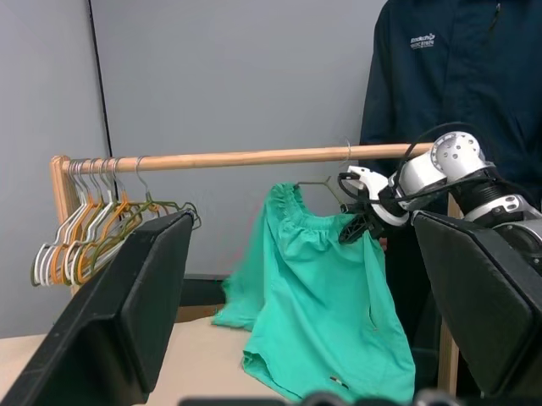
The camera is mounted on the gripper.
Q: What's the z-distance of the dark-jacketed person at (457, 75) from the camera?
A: ~718 mm
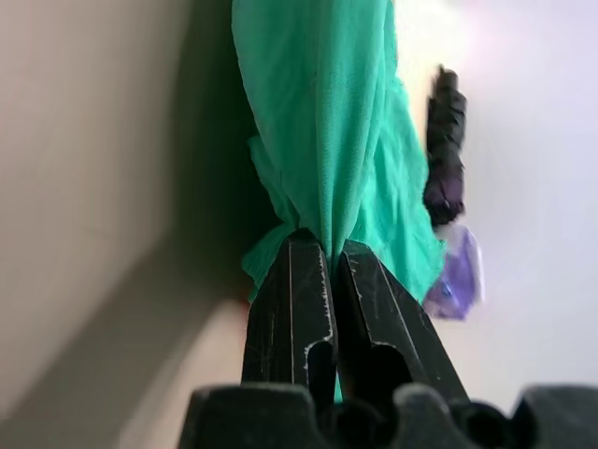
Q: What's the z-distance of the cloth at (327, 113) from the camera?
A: ~80 mm
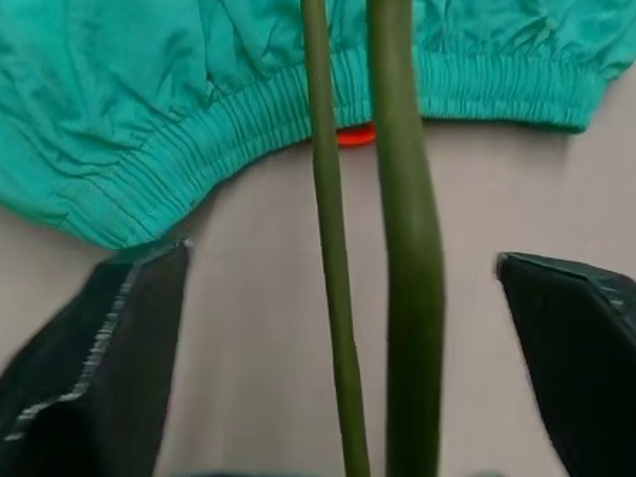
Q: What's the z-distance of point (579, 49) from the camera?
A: ~235 mm
